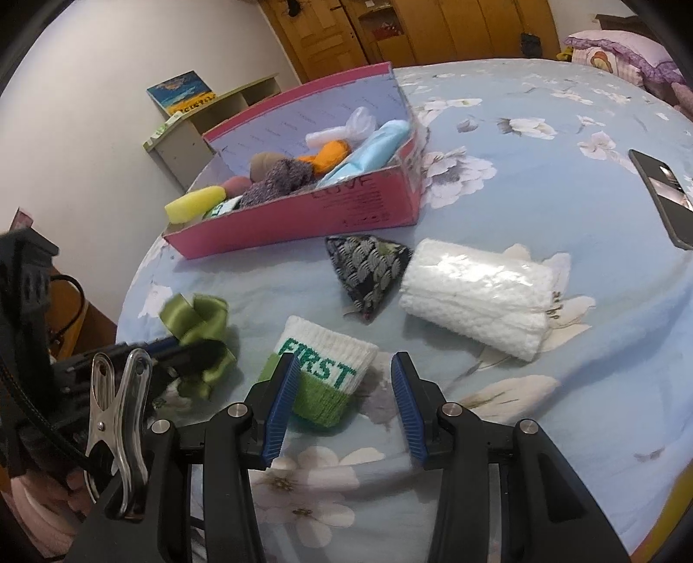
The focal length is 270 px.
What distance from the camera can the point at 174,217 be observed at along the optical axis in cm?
24.4

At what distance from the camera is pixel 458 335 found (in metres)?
0.13

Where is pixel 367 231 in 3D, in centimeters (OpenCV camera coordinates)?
(1.6, -4.5, 19.9)

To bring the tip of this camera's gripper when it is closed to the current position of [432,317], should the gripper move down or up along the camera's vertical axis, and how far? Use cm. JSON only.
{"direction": "up", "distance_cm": 2.3}

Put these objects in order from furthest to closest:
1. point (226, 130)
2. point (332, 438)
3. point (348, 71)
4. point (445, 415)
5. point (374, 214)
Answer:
point (226, 130) > point (348, 71) > point (374, 214) > point (332, 438) > point (445, 415)

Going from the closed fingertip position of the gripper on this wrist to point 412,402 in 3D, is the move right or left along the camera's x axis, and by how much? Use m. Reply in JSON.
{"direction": "right", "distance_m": 0.021}

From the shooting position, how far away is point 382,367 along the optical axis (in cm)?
13.9

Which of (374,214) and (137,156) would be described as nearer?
(374,214)

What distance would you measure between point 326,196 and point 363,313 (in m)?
0.08

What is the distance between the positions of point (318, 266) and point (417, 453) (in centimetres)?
14.8

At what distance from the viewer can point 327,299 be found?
0.569 feet

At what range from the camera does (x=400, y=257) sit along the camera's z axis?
15.2 centimetres

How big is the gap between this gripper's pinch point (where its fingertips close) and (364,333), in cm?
2.8

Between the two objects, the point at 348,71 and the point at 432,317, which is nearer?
the point at 432,317

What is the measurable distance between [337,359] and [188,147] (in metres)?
1.53

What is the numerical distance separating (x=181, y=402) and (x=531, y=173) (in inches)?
12.76

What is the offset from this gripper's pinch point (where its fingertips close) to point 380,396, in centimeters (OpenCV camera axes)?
(1.6, 1.8, 0.0)

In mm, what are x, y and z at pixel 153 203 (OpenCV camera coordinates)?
(-1115, -503, 1180)

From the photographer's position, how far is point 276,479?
3.75 inches

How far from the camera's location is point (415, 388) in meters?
0.09

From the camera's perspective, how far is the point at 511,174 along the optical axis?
0.552 feet

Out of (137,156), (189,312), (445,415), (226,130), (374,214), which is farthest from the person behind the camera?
(137,156)

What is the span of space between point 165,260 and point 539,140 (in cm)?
46.9

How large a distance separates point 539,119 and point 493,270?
256 millimetres

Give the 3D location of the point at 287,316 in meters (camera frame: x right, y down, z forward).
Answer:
(-0.040, 0.017, 0.177)

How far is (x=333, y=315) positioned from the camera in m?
0.17
